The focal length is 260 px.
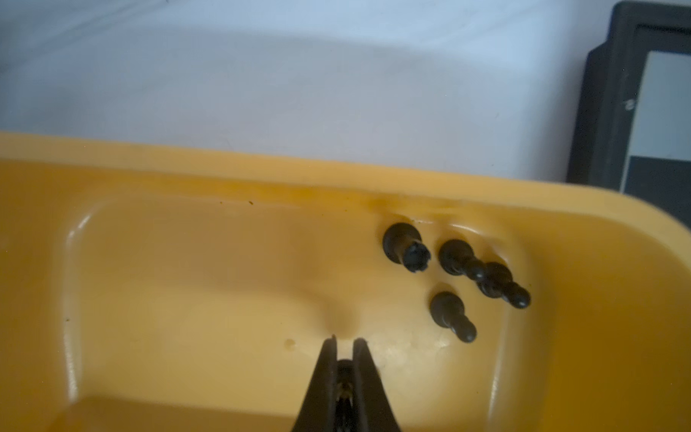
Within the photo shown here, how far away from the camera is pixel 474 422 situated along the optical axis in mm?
131

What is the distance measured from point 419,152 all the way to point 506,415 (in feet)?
0.415

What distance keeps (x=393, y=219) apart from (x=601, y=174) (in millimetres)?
82

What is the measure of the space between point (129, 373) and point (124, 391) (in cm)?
1.0

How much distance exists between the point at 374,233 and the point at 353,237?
10mm

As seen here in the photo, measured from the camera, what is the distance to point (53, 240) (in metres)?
0.115

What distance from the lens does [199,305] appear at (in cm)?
12.6

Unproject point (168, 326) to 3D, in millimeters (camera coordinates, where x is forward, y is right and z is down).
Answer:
(128, -87, 51)

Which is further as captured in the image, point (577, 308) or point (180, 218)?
point (180, 218)

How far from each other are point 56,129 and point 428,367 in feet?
0.681

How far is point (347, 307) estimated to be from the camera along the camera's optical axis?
0.126 m

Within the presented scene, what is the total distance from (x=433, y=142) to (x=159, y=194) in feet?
0.423

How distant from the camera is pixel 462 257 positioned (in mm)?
110

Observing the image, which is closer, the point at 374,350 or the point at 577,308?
the point at 577,308

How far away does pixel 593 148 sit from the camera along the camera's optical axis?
9.8cm

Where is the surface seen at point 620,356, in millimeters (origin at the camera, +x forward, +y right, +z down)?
(85, 90, 43)

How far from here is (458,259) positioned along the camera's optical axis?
11.3 cm

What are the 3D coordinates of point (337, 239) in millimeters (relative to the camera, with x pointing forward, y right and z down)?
(121, -4, 10)

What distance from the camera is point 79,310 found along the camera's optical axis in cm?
12.6

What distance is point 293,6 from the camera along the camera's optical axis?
0.112 m
